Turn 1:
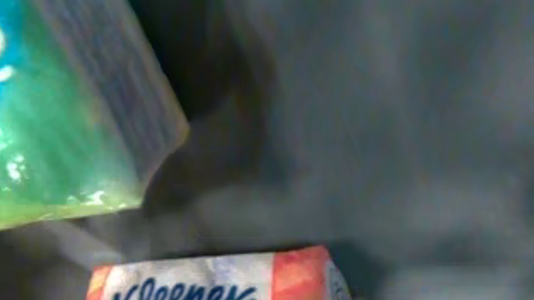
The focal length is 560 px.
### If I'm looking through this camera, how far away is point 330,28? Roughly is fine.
Seen from the camera, point 330,28 lies at a depth of 9 centimeters.

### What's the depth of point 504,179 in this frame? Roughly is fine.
The distance from the camera to point 504,179 comes out to 9 centimeters.

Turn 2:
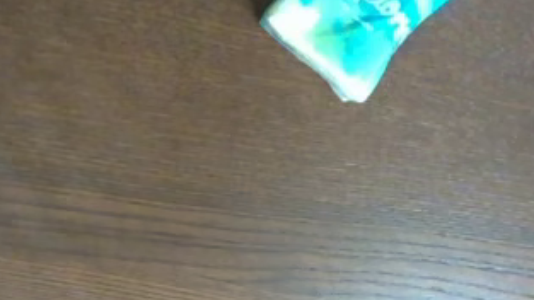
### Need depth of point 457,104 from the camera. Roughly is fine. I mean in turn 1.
Point 457,104 lies at roughly 9 centimeters from the camera.

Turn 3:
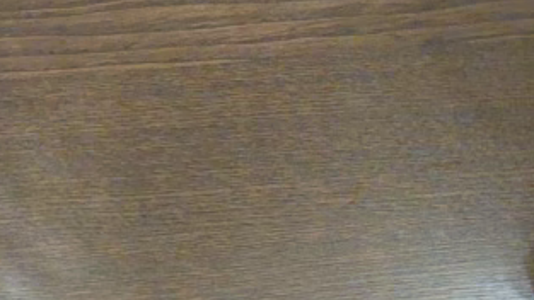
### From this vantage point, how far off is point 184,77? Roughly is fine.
Point 184,77 has a depth from the camera of 22 centimeters.

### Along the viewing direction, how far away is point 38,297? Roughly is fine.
Point 38,297 appears at a camera distance of 24 centimeters.

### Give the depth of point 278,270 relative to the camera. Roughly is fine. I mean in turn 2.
From where the picture was taken, point 278,270 is about 27 centimeters away.

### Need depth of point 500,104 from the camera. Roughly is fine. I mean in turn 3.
In camera coordinates, point 500,104 has a depth of 23 centimeters.

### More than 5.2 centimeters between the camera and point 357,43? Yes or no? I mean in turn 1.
yes

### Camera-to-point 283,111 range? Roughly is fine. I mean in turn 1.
Measured from the camera, point 283,111 is 10 centimeters away.

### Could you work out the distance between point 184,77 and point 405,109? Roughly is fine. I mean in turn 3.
The segment joining point 184,77 and point 405,109 has a length of 9 centimeters.

